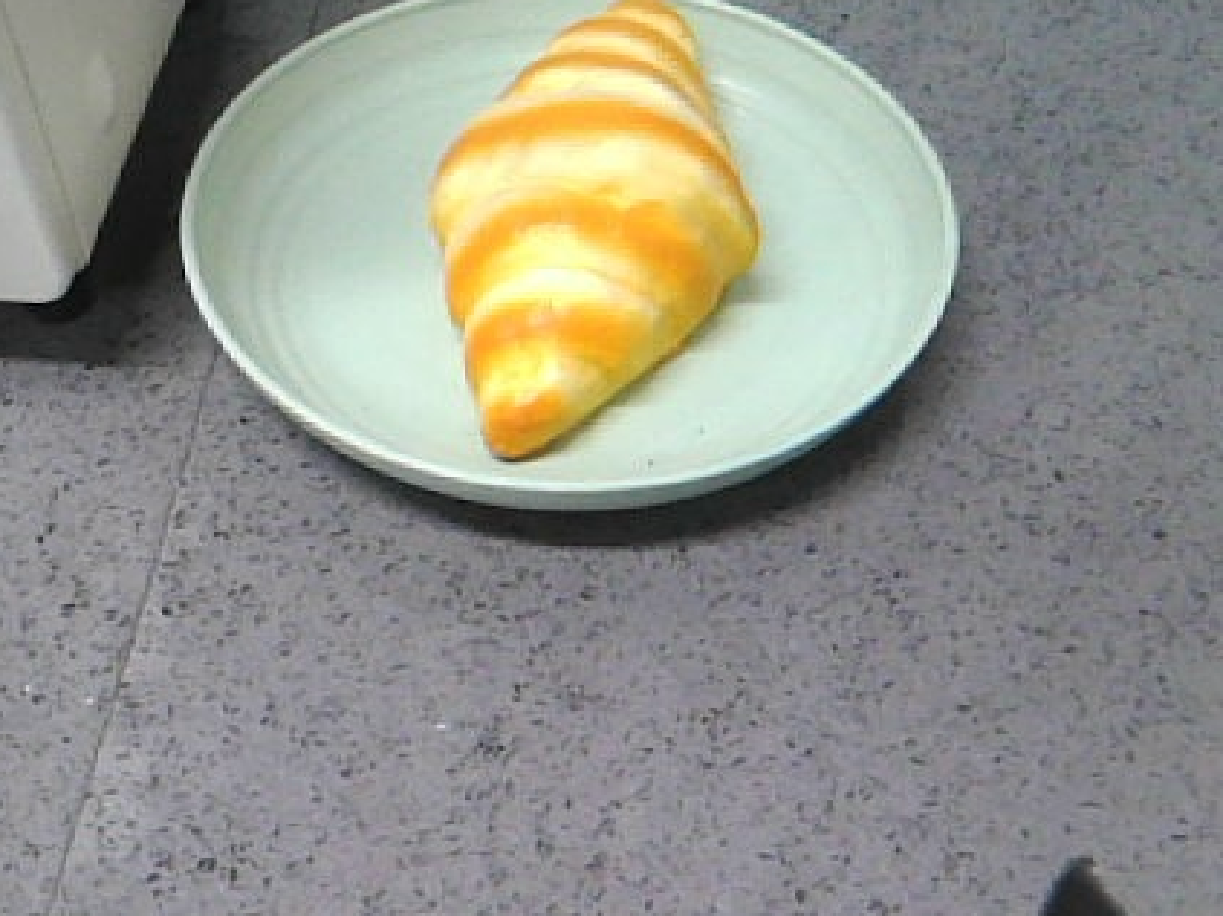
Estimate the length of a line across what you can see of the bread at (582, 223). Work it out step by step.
Actual size ≈ 7.6 cm
Endpoints: (446, 270), (738, 170)
Size in the image = √((738 − 446)² + (270 − 170)²) = 309 px
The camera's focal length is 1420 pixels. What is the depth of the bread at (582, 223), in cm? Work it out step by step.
Distance = focal length × actual size ÷ size in the image = 1420 × 7.6 ÷ 309 = 34.9 cm
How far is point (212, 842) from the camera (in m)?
0.295
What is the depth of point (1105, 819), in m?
0.298
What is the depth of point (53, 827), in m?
0.296
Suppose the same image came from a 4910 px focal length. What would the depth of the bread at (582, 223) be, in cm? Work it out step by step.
Distance = focal length × actual size ÷ size in the image = 4910 × 7.6 ÷ 309 = 120.8 cm
